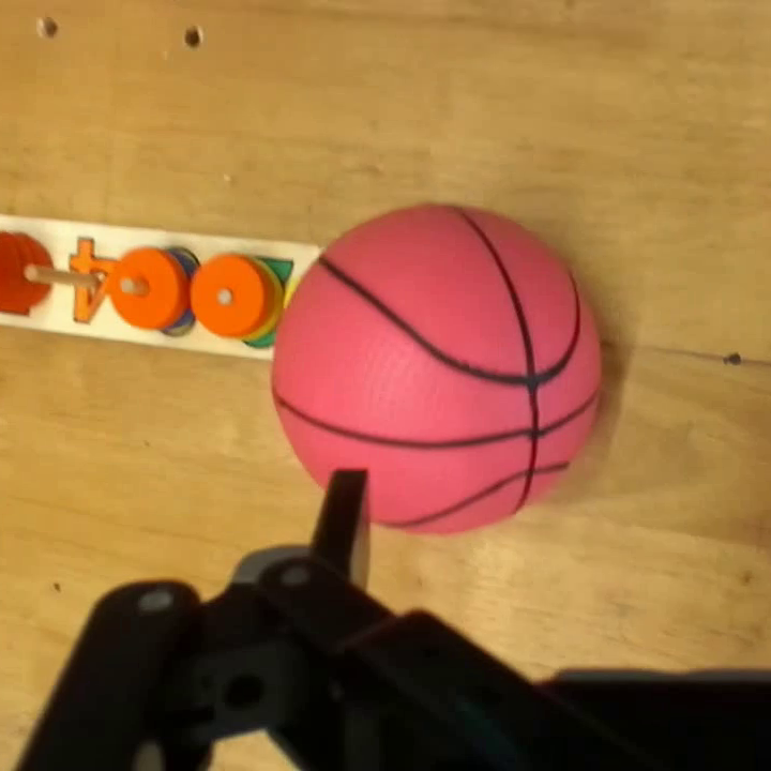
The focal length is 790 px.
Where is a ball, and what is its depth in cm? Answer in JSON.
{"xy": [436, 365], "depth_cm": 25.2}
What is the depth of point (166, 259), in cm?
35.0
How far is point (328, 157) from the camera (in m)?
0.36
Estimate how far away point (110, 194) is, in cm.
38.9
